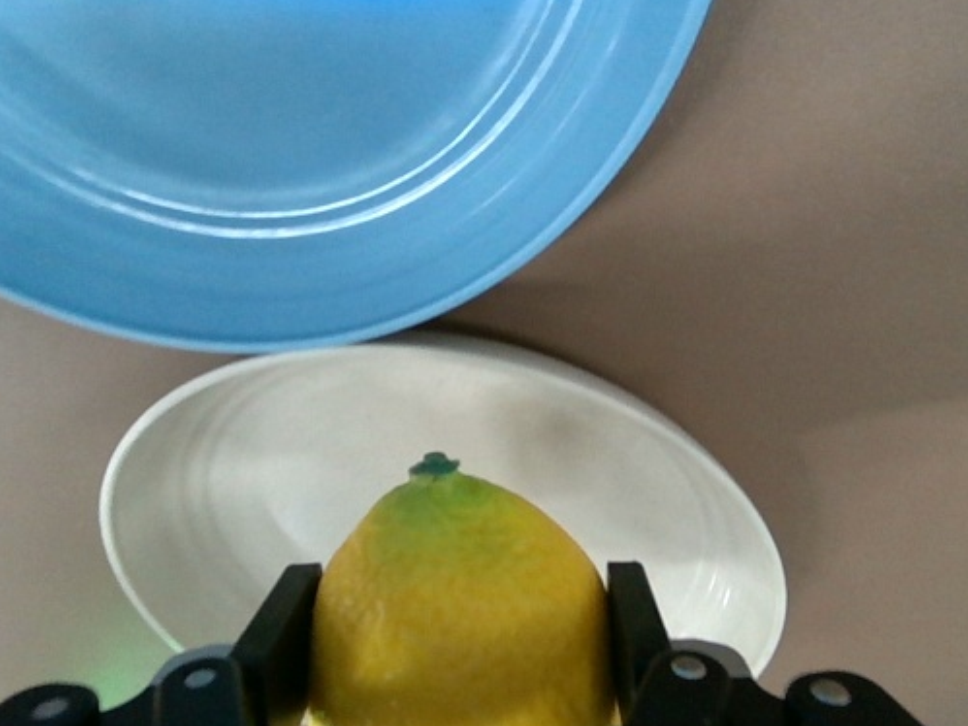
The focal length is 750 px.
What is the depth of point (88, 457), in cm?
22.6
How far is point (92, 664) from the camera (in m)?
0.31
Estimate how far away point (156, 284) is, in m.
0.16
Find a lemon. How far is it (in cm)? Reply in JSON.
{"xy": [460, 629], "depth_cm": 12.5}
